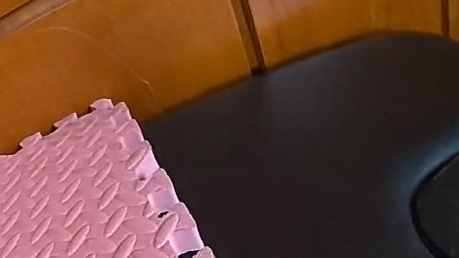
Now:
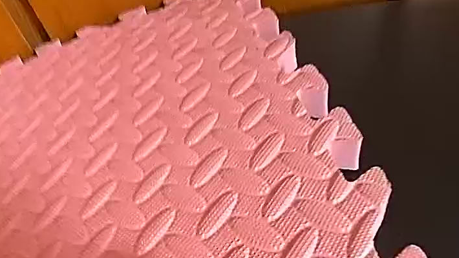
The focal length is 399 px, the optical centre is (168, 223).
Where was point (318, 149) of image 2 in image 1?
[161, 242]
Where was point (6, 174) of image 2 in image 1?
out of view
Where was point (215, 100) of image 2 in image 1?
[88, 214]
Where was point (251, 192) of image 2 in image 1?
out of view
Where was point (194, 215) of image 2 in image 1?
out of view
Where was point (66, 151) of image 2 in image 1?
out of view
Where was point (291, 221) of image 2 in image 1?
out of view
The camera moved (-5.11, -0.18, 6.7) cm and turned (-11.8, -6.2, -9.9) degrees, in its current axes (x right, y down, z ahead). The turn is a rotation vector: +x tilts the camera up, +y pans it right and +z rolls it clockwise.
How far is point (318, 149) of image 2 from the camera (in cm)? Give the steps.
In image 1: (161, 242)
Lens distortion: too large to triangulate
Depth: about 19.3 cm
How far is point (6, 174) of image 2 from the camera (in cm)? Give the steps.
In image 1: out of view, so can't triangulate
Depth: about 26.1 cm
